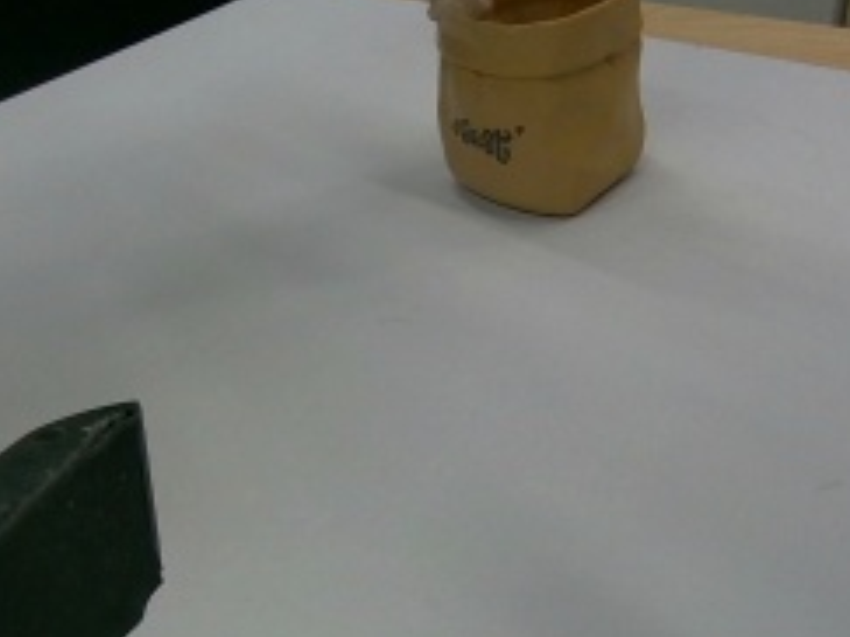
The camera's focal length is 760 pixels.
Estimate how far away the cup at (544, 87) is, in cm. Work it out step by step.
True size: about 7.6 cm
Edge pixels: (438, 87), (638, 87)
Size in the image = 638 - 438 = 200 px
Depth = focal length * true size / size in the image = 760 * 7.6 / 200 = 28.9 cm
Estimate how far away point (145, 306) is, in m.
0.311
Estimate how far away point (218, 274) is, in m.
0.319
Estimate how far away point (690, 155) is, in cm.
32.1
